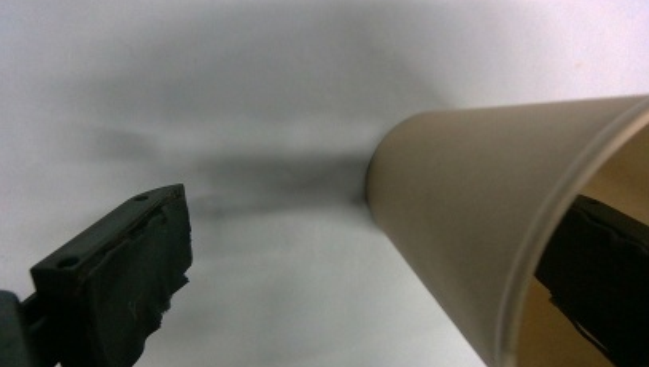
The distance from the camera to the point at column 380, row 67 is 118 millimeters.
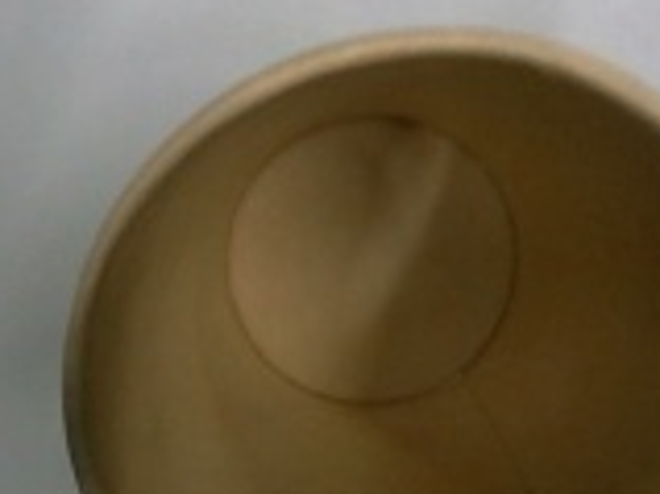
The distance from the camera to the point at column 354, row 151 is 165 millimeters.
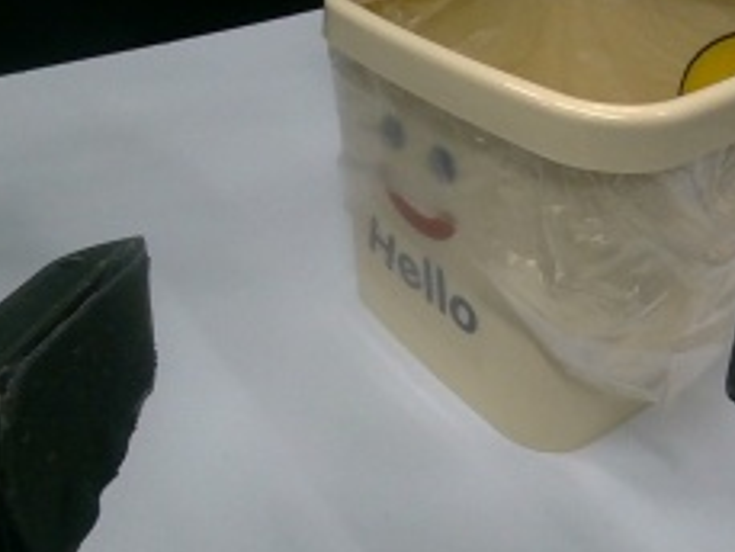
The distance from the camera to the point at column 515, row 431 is 274 millimeters.
